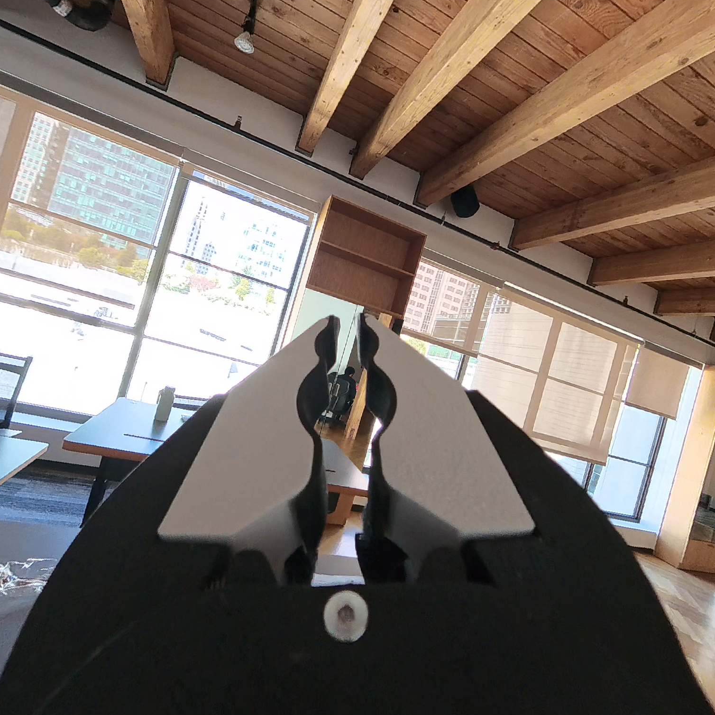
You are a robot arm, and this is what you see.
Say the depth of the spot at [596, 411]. The z-distance from the camera to the spot at [596, 411] is 5.029 metres.
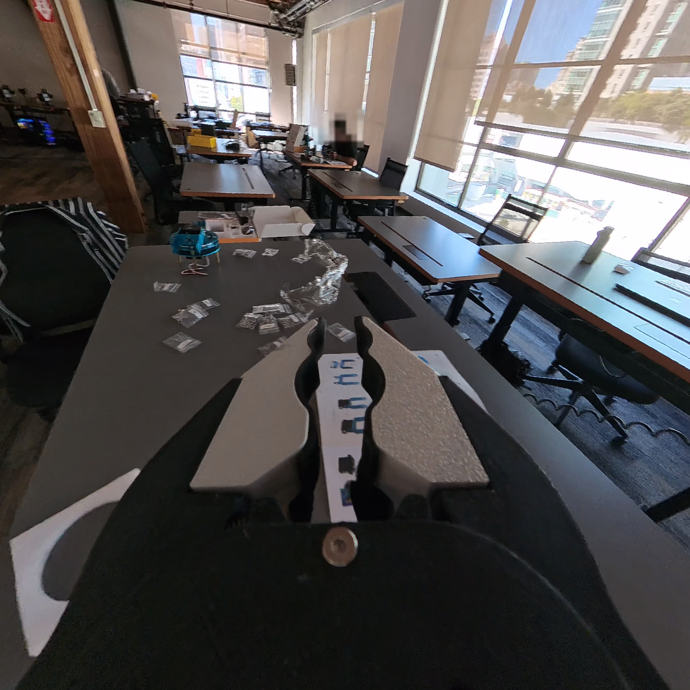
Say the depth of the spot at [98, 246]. The z-distance from the camera to the spot at [98, 246] is 1.375 metres.
